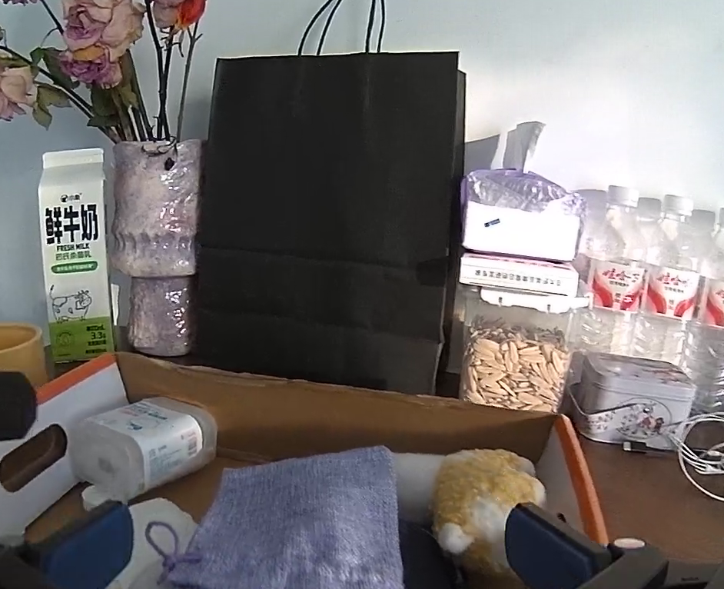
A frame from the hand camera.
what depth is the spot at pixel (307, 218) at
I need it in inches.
21.4 in.
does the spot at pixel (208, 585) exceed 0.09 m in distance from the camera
Yes.
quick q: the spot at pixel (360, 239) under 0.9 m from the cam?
Yes.
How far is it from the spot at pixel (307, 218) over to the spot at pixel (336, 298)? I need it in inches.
3.2 in.
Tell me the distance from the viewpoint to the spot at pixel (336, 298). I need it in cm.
54.6 cm.
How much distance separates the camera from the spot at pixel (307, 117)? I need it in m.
0.533 m.
